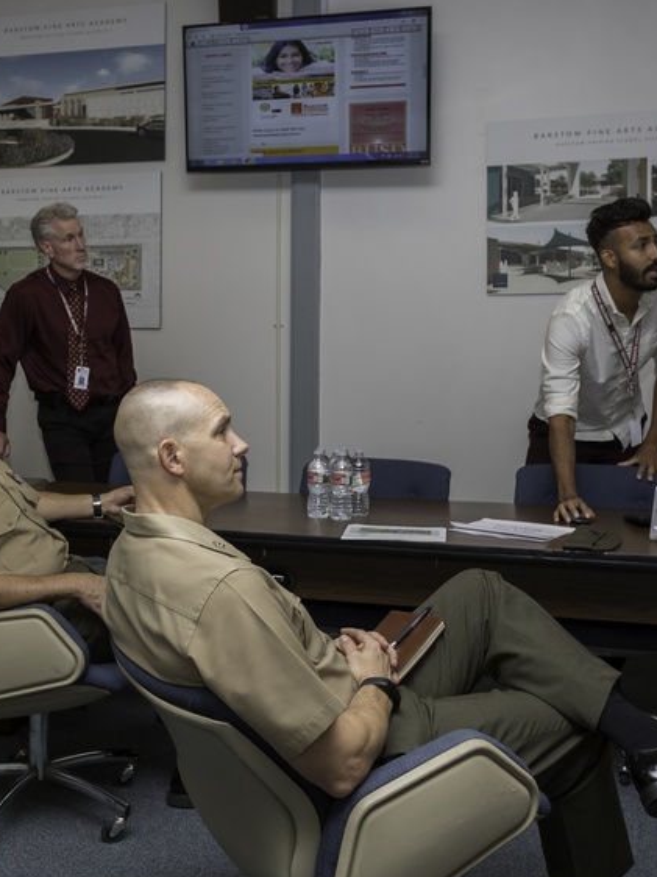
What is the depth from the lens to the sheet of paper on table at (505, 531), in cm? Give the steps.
Opposite edges: (452, 522), (569, 534)
Actual size parallel to the image plane: about 33.0 cm
Size in the image = sqrt((569 - 452)^2 + (534 - 522)^2) = 118 px
Focal length: about 1120 px
Distance = focal length * actual size / size in the image = 1120 * 33.0 / 118 = 313.2 cm
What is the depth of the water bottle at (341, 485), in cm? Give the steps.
Opposite edges: (342, 449), (341, 521)
Actual size parallel to the image plane: about 22.5 cm
Size in the image = sqrt((342 - 341)^2 + (521 - 449)^2) = 72 px
Distance = focal length * actual size / size in the image = 1120 * 22.5 / 72 = 350.0 cm
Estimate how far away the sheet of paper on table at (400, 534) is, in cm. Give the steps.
Opposite edges: (343, 531), (447, 534)
Actual size parallel to the image plane: about 28.9 cm
Size in the image = sqrt((447 - 343)^2 + (534 - 531)^2) = 104 px
Distance = focal length * actual size / size in the image = 1120 * 28.9 / 104 = 311.2 cm
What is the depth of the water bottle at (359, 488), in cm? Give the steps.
Opposite edges: (360, 451), (361, 518)
Actual size parallel to the image plane: about 20.9 cm
Size in the image = sqrt((361 - 360)^2 + (518 - 451)^2) = 67 px
Distance = focal length * actual size / size in the image = 1120 * 20.9 / 67 = 349.4 cm
